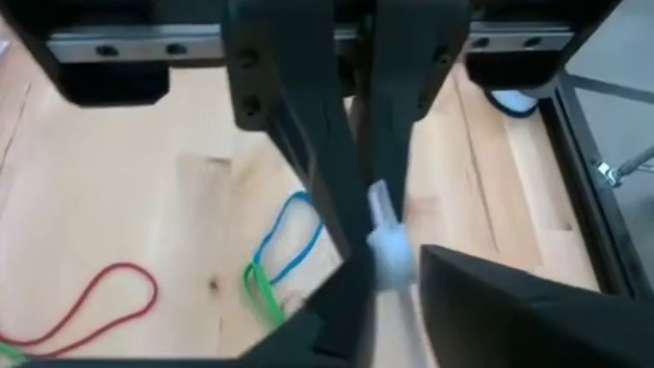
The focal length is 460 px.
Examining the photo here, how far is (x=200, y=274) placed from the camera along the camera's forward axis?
0.986 feet

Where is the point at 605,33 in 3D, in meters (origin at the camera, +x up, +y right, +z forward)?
(0.712, 1.312, 2.068)

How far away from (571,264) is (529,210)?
2.28 inches

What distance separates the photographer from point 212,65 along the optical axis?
0.504 feet

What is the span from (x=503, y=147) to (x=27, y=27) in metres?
0.400

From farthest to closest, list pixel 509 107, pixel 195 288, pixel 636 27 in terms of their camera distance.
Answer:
pixel 636 27, pixel 509 107, pixel 195 288

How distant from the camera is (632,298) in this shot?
36.3cm

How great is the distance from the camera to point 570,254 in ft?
1.284

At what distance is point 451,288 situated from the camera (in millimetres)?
81

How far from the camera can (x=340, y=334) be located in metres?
0.062

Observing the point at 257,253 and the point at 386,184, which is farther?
the point at 257,253

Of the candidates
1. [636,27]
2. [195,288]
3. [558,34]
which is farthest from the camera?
[636,27]

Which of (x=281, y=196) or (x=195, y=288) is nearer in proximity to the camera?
(x=195, y=288)

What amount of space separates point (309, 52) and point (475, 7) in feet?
0.214

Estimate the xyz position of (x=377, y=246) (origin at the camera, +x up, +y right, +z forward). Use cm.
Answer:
(-1.6, 1.3, 11.8)

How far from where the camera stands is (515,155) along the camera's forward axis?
1.426 feet

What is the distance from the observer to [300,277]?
0.317 meters

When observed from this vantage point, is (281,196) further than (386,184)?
Yes

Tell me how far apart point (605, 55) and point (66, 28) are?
2324 millimetres

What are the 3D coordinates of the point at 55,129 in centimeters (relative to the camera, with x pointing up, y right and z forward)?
(3.8, -18.8, 32.5)

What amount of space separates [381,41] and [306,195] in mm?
225

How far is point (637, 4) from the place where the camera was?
90.96 inches

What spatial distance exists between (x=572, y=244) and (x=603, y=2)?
1.003 ft
